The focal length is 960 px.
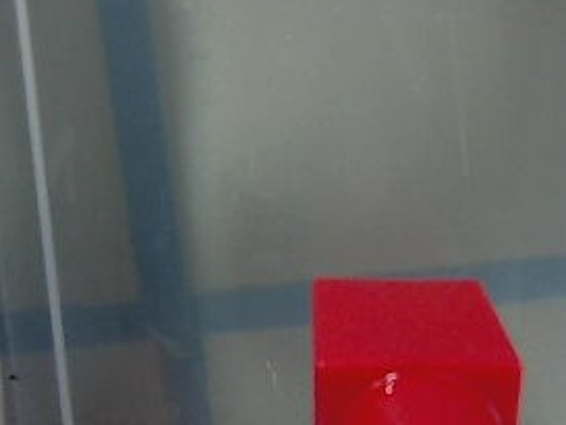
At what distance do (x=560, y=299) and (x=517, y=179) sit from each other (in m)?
0.028

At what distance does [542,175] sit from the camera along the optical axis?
0.196m

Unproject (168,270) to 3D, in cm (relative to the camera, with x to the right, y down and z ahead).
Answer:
(-2.3, 1.2, 20.0)

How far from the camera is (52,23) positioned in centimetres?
19.0

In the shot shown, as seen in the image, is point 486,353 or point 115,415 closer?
point 486,353

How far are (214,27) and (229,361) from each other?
0.070 metres

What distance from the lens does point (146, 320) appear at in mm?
203

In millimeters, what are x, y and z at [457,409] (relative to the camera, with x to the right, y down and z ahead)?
(24, 28, 134)

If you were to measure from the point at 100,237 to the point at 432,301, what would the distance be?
0.072m

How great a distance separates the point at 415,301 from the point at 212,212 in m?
0.052

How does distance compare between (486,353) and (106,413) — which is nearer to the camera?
(486,353)

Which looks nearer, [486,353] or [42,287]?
[486,353]

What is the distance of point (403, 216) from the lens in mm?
198

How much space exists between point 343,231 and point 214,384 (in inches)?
1.69

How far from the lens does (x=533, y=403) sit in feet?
0.678

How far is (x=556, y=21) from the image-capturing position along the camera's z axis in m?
0.189

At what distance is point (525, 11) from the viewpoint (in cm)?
18.8

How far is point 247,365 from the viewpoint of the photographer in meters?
0.205

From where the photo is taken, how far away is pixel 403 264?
0.200 meters

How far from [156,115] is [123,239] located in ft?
0.087

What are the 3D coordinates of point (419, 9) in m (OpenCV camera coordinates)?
(0.027, -0.040, 0.189)
